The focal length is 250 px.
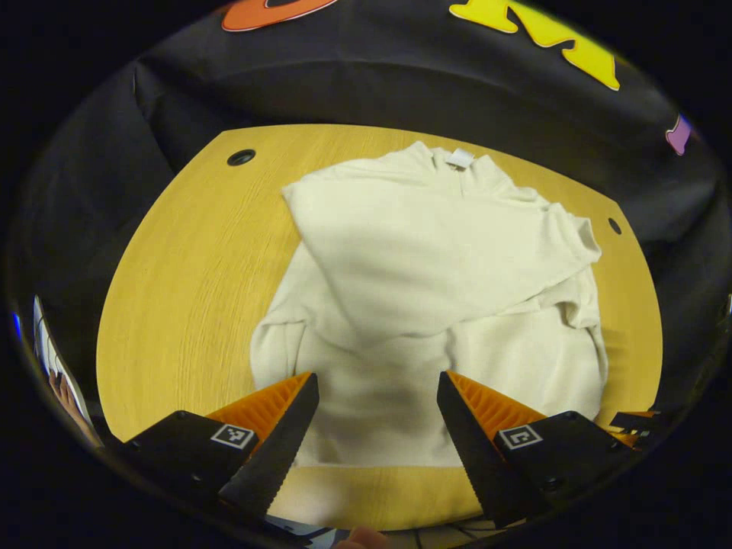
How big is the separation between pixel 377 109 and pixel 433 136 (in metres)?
0.111

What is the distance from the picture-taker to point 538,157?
339 millimetres

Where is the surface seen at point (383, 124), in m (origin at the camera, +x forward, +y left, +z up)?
(0.351, -0.023, 0.298)

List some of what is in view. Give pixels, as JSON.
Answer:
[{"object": "wooden table", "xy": [187, 290]}, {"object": "white garment", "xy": [424, 306]}]

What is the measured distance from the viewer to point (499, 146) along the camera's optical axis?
0.344m

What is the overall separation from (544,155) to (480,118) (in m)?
0.164

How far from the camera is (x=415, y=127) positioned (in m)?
0.347

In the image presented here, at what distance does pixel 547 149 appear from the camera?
0.310 meters

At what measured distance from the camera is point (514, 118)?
27.4cm

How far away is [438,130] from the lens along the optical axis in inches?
13.55

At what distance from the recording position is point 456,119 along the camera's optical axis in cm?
31.1

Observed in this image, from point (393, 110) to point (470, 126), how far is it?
135 mm

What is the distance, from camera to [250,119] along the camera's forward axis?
1.132 ft

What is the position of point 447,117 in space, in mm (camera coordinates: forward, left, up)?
(313, -128, 301)

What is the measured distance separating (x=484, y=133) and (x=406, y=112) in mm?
143
